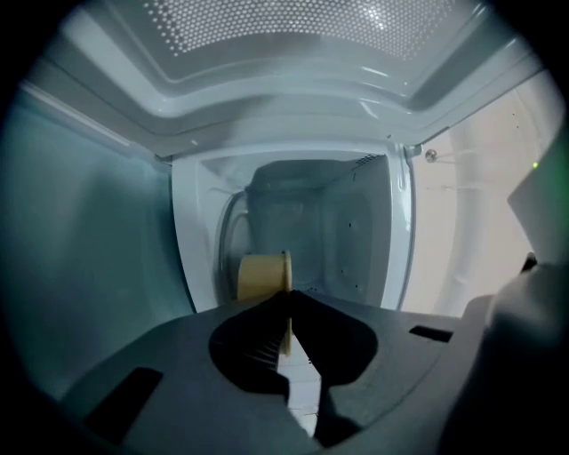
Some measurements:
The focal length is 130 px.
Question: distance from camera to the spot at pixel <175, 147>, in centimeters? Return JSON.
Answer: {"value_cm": 7.9}

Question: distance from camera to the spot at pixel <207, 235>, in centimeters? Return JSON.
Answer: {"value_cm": 11.7}

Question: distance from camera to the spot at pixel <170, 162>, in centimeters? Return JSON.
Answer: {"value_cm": 9.5}

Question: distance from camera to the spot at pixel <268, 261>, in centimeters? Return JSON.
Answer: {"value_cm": 12.0}

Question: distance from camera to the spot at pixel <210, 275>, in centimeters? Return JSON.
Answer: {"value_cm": 11.4}

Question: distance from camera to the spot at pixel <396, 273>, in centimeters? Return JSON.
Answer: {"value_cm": 11.4}

